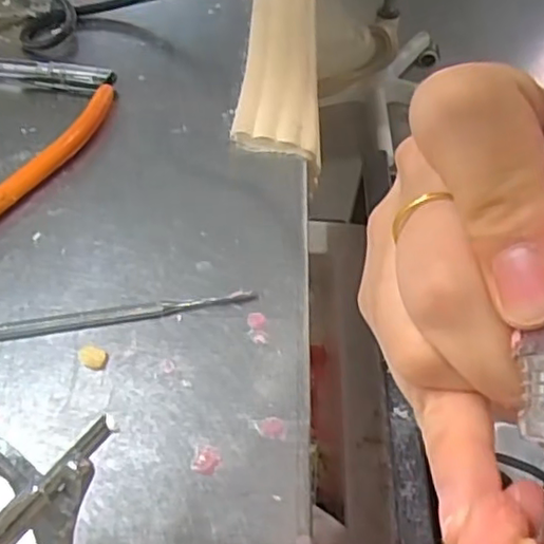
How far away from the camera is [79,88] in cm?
33.9

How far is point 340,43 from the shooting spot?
123.5 cm

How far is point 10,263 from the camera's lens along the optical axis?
0.891 ft

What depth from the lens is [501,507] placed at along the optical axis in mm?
115

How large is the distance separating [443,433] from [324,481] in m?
0.272

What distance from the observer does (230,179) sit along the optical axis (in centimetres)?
31.2

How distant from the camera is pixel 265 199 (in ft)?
1.001

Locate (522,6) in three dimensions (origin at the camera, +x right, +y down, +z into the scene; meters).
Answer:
(0.650, -0.691, 1.739)

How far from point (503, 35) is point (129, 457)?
72.37 inches

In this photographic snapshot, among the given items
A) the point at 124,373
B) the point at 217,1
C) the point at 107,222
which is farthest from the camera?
the point at 217,1

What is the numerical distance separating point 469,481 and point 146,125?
0.826 feet

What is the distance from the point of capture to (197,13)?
1.304ft

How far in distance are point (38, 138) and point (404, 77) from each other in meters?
1.331

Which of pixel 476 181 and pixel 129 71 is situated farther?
pixel 129 71

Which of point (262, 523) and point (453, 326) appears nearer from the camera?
point (453, 326)

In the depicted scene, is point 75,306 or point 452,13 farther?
point 452,13

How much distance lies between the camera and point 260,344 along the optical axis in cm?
25.9

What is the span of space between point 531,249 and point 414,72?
1576 millimetres

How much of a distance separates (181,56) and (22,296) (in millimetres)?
176

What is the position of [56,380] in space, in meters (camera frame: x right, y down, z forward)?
(-0.080, 0.040, 0.244)

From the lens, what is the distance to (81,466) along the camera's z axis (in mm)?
161

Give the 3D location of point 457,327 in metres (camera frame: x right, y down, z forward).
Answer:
(0.036, 0.011, 0.130)

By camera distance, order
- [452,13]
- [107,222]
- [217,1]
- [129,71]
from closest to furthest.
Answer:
[107,222]
[129,71]
[217,1]
[452,13]
